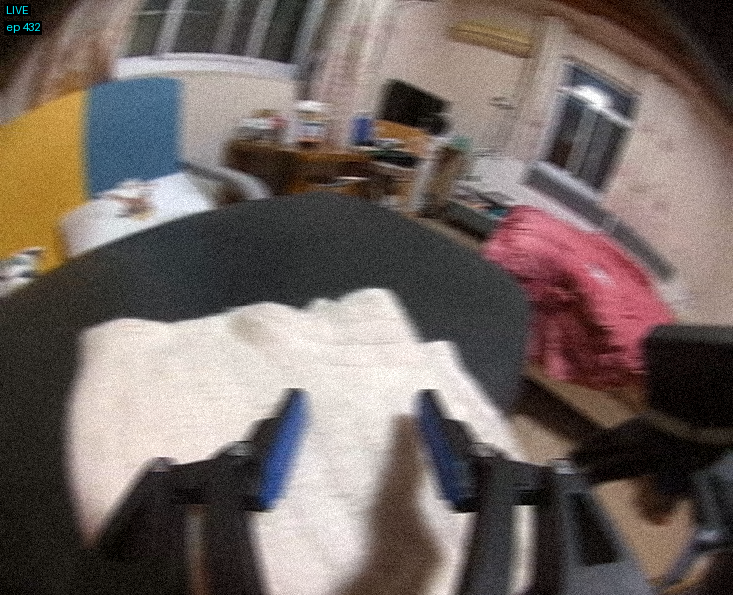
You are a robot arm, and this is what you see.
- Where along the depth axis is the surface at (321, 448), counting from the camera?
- 12.1 cm
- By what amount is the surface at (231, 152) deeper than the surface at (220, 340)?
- 96.2 cm
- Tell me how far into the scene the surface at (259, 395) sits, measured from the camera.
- 13.4 cm
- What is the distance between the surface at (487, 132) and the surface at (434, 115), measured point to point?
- 65.5 cm
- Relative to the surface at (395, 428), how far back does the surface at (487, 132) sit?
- 199.3 cm
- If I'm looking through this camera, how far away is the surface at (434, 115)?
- 191.4 cm
